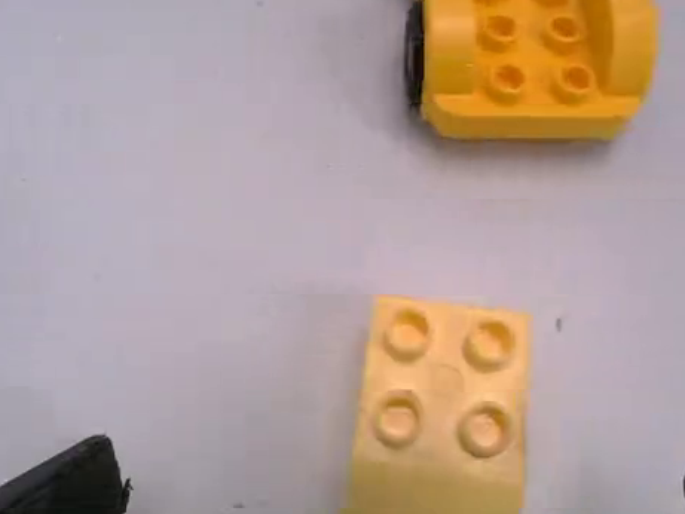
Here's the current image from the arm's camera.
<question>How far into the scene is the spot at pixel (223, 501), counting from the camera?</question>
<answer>12.3cm</answer>
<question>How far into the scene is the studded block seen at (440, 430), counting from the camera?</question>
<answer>10.8cm</answer>
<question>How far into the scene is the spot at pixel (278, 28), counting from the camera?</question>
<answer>17.4cm</answer>
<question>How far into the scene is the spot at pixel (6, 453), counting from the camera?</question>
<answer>12.9cm</answer>
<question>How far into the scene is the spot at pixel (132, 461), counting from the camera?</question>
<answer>12.7cm</answer>
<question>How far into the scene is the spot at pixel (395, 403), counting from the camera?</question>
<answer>11.0cm</answer>
